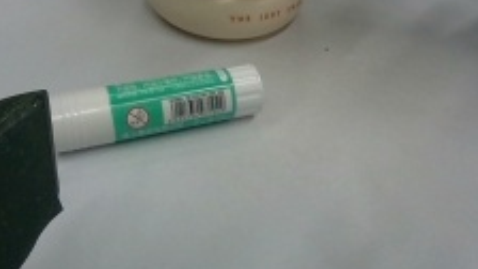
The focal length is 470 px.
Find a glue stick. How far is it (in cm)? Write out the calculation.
Pixel: (112, 114)
Endpoints: (152, 80), (161, 133)
Apparent span = √((161 − 152)² + (133 − 80)²) = 54 px
Real span ≈ 2.4 cm
Depth = focal length × real span / apparent span = 470 × 2.4 / 54 = 20.9 cm
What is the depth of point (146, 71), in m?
0.252
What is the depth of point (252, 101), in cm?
22.0
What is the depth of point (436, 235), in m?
0.193
